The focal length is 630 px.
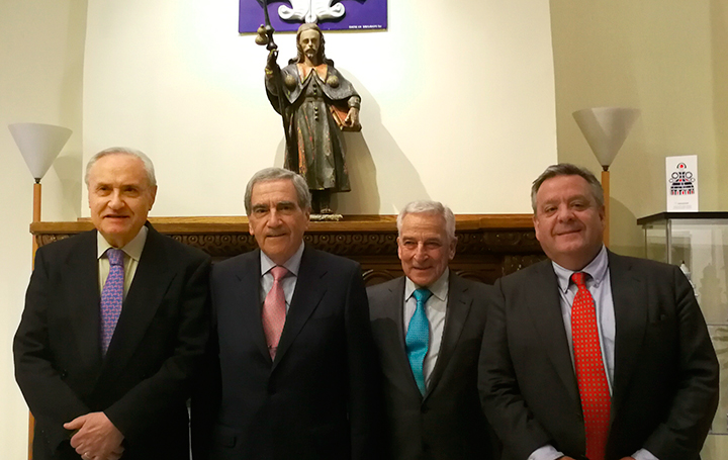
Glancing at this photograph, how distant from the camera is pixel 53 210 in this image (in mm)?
4215

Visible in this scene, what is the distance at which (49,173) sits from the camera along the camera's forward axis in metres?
4.22

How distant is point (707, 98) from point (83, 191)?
397 centimetres

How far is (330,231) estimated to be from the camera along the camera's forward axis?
123 inches

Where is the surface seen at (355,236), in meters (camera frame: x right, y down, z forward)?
(-0.04, 0.03, 3.13)

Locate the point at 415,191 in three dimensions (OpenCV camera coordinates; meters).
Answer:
(0.29, -0.22, 3.57)

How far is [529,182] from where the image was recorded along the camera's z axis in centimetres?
349

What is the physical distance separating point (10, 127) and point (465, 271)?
2773 mm

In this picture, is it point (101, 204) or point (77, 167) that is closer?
point (101, 204)

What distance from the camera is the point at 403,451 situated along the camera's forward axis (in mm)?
2135

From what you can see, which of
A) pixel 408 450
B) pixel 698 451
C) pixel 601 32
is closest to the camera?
pixel 698 451

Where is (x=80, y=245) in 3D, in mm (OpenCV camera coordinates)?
(-934, 50, 2078)

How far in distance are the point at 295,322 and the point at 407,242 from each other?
53cm

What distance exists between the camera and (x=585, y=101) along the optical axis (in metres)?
4.19

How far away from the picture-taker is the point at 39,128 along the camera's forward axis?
371cm

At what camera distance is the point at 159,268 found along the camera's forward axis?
205 cm

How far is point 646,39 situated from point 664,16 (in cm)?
19

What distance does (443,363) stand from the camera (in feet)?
7.06

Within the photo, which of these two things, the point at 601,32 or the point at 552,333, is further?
the point at 601,32

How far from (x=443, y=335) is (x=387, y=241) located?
39.7 inches

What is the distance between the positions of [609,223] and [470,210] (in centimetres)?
105

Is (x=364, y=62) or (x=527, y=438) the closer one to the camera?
(x=527, y=438)

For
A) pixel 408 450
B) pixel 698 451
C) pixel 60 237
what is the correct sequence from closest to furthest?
pixel 698 451
pixel 408 450
pixel 60 237
